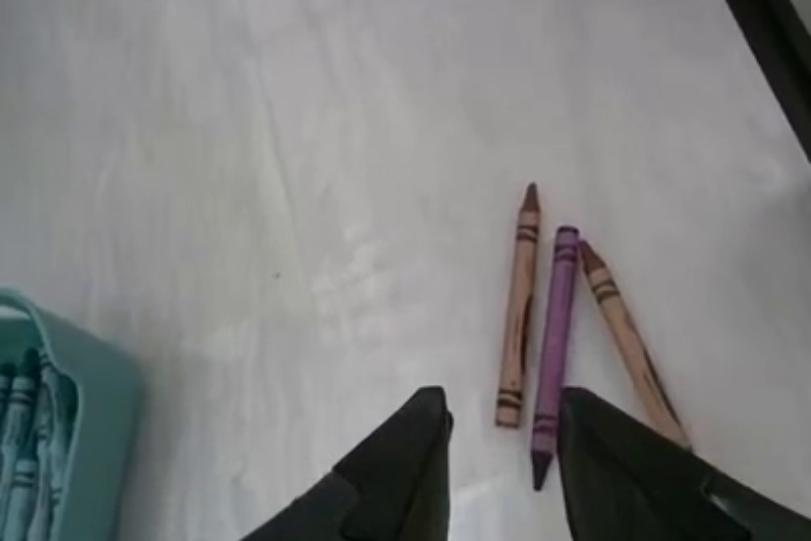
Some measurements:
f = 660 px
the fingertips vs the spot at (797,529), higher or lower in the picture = higher
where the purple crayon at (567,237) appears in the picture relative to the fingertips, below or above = above
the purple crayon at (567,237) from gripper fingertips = 5.7 in
